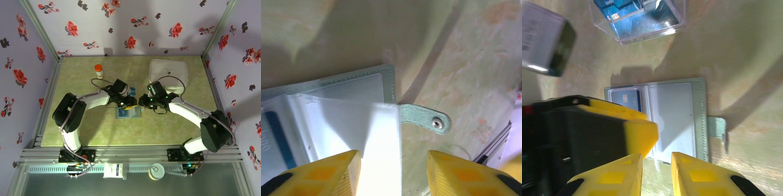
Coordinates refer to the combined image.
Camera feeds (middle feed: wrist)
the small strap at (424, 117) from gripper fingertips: 6.2 cm
